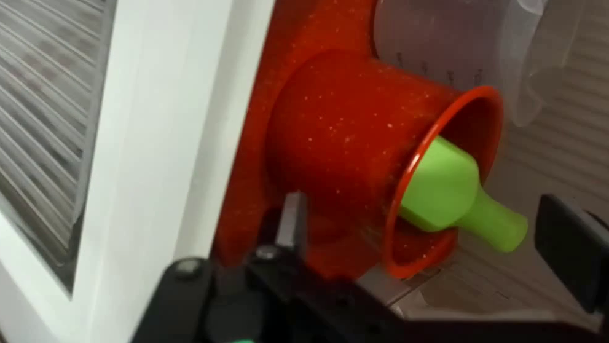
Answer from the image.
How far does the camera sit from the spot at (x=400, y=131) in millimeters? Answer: 177 millimeters
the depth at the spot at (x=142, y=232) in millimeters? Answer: 176 millimeters
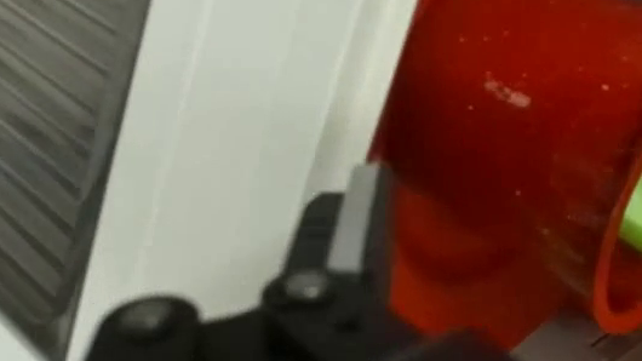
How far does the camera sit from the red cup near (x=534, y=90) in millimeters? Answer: 228 millimeters
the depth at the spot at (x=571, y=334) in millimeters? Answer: 406 millimeters
